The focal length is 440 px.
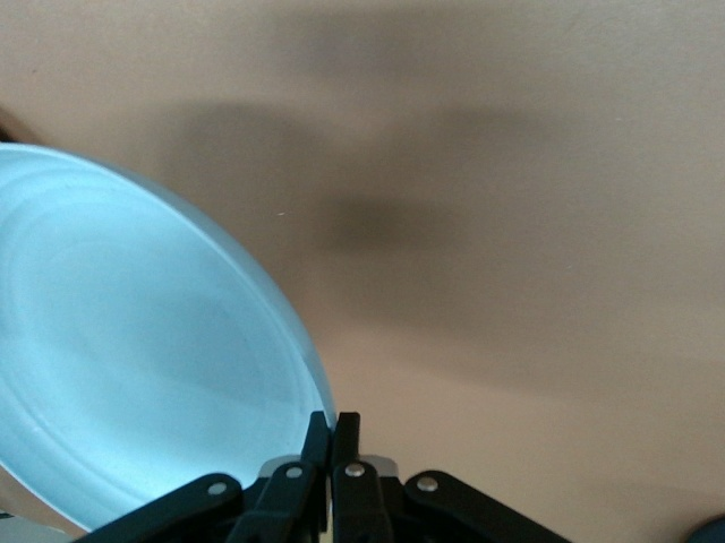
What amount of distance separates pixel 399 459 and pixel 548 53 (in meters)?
0.368

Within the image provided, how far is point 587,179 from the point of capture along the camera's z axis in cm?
25.4

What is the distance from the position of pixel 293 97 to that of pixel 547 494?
1.311 feet

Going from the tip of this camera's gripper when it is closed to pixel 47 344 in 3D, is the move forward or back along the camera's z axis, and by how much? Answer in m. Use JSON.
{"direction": "forward", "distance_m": 0.024}

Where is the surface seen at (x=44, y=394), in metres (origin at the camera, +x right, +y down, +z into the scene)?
(-0.144, 0.055, 0.196)

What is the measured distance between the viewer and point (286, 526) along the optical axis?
0.088 metres

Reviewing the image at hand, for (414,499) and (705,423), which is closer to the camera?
(414,499)

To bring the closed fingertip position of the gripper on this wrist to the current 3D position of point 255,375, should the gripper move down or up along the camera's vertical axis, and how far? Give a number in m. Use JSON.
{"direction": "up", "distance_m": 0.019}

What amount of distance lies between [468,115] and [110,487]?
27.1 centimetres

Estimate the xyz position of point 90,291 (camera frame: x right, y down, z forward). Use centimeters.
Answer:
(-10.9, 0.7, 17.2)

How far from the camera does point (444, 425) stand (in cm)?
39.0

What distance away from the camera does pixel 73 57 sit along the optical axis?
307 mm

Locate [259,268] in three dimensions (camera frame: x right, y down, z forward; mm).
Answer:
(-36, -2, 150)

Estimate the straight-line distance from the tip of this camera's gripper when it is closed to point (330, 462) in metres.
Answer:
0.036

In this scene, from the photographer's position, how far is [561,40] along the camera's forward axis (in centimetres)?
22.2

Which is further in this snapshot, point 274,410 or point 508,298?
point 508,298

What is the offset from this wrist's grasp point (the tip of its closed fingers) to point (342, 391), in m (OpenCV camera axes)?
(-0.010, 0.050, 0.240)

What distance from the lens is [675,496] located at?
0.357 meters

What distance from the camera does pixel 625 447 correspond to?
1.134 feet

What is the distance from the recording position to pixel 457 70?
0.243 metres

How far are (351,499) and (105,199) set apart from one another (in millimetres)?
124

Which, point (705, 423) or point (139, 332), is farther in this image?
point (705, 423)

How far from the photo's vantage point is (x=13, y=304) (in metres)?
0.179

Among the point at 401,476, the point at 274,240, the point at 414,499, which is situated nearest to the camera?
the point at 414,499

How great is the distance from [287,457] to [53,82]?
1.132 ft

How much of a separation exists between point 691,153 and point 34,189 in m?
0.302

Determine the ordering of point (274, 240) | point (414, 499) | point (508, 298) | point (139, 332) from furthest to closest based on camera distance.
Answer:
point (274, 240), point (508, 298), point (139, 332), point (414, 499)
